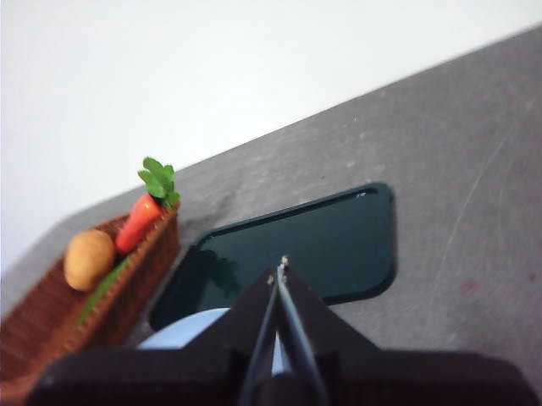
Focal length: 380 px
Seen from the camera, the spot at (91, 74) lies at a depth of 77.5 cm.
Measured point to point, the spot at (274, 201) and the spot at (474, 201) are 25.7 cm apart.
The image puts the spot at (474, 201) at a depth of 33.6 cm.
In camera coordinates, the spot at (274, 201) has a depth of 52.3 cm.
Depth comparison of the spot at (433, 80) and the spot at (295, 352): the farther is the spot at (433, 80).
